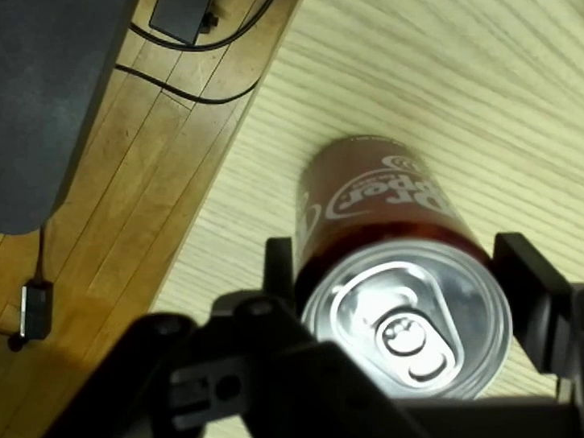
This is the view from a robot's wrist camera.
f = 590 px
- Say whether the short maroon soda can near 394,251 is located less than 93 millimetres from the camera that shot this.
- nope
- Give me the depth of the bright silver lid near 408,316.
- Looks like 148 millimetres.
- Give me the depth of the spot at 200,81.
- Close to 967 millimetres.
- Which is nearer in depth, the spot at 205,88 or the spot at 90,114?
- Going with the spot at 90,114.
- How much is the distance from the spot at 274,21 to the bright silver lid near 408,316?
- My estimate is 863 millimetres.
- Find the real distance, not the image one, between the spot at 90,114 and the short maroon soda can near 394,251.
- Best guess: 138 millimetres.
